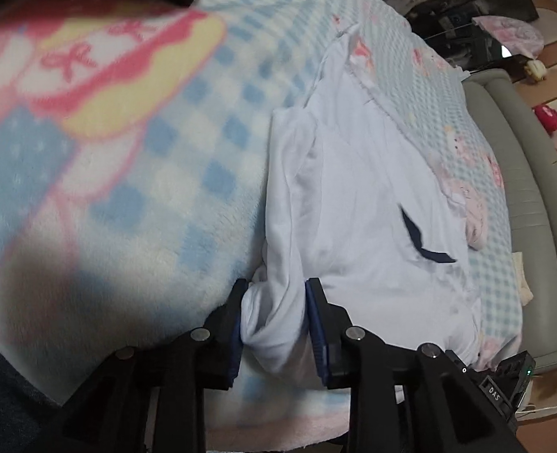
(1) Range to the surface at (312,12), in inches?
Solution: That's 8 in.
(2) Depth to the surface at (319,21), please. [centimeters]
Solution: It's about 21 cm away.
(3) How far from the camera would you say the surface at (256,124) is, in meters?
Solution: Roughly 0.11 m.
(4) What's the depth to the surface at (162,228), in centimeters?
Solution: 7 cm or so.
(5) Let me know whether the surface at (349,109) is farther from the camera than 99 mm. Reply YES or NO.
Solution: YES
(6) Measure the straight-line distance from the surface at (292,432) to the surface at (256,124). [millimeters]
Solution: approx 168 mm
